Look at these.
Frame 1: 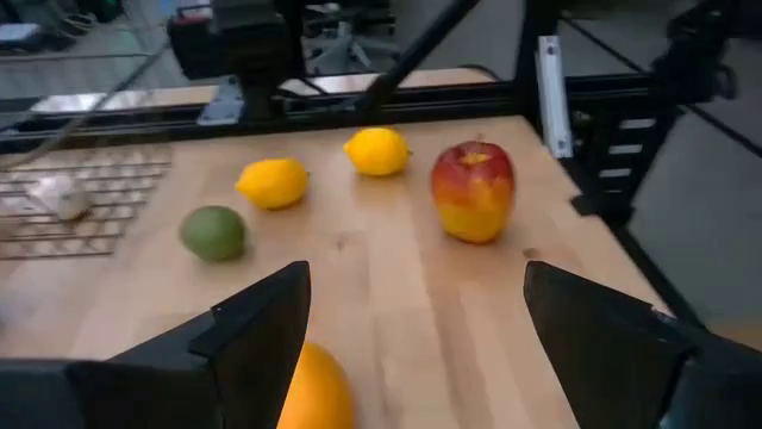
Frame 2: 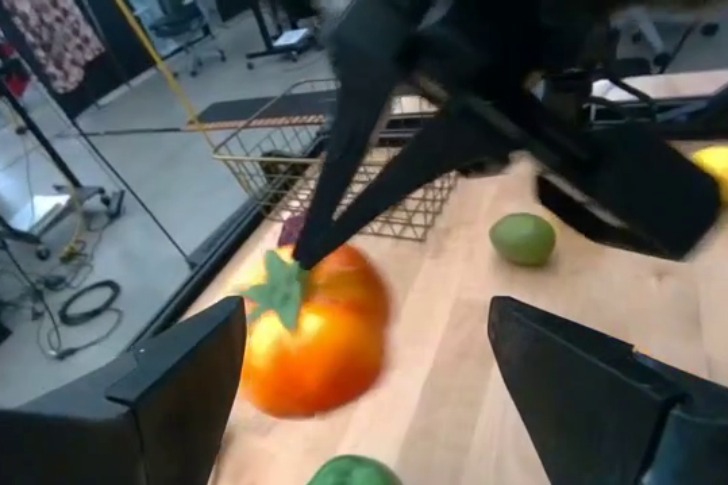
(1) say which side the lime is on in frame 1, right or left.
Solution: left
